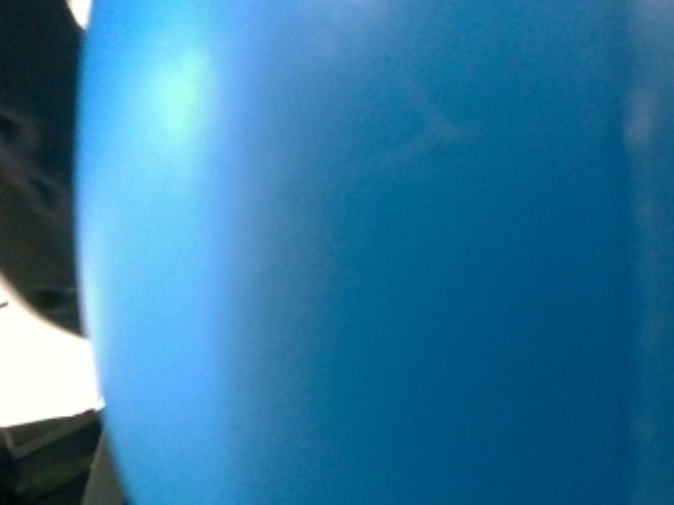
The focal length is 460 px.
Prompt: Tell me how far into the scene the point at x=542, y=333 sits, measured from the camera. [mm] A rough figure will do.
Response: Approximately 41 mm.

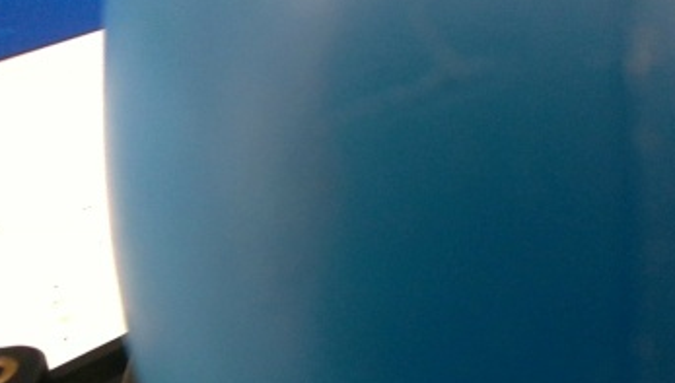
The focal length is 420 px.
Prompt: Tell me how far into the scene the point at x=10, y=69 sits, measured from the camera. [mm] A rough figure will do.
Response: Approximately 323 mm.

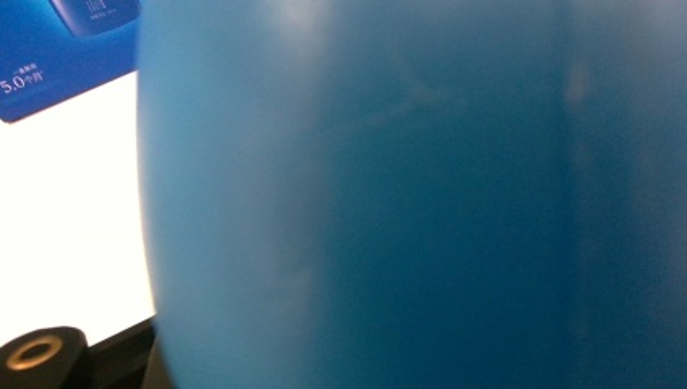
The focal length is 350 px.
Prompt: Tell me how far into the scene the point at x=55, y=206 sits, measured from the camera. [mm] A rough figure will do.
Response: Approximately 260 mm.

